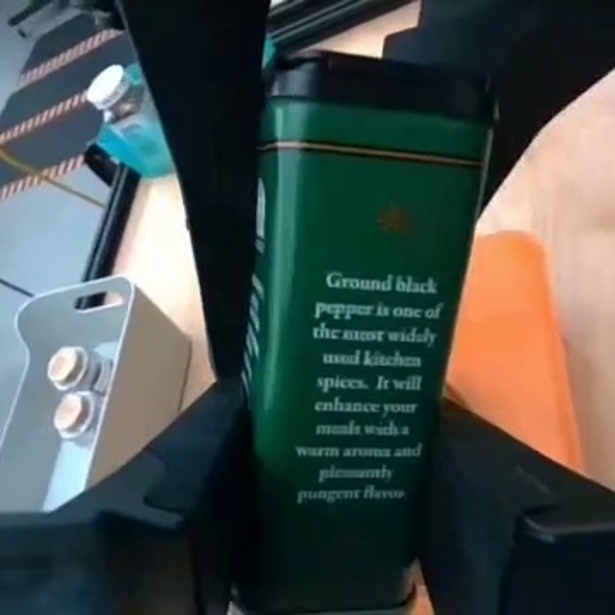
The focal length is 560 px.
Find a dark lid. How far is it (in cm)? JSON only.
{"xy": [323, 76], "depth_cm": 6.4}
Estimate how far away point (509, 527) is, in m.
0.061
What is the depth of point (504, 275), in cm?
30.4
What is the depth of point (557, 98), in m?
0.080
